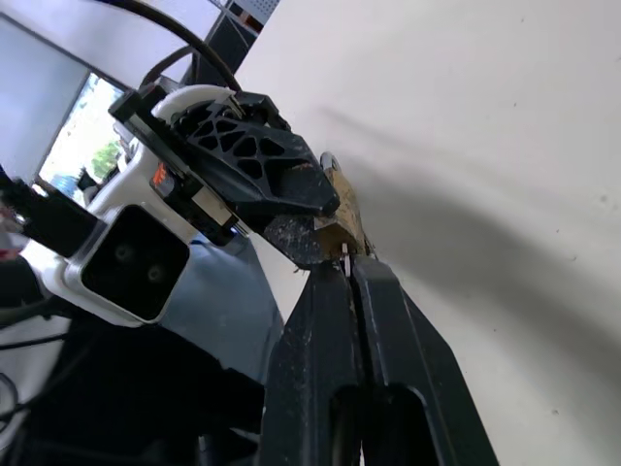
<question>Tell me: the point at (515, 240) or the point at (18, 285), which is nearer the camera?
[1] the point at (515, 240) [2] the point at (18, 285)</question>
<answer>[1]</answer>
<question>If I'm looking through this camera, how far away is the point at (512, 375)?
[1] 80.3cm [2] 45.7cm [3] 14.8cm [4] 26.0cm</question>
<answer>[3]</answer>
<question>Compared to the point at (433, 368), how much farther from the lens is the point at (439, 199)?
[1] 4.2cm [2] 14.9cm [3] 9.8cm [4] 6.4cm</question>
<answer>[2]</answer>
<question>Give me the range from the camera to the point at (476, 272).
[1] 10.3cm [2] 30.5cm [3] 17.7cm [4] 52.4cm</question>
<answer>[3]</answer>
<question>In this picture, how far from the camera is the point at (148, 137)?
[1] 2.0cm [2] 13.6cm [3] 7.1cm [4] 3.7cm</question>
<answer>[2]</answer>
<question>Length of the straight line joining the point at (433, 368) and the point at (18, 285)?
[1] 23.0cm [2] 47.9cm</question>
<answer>[1]</answer>
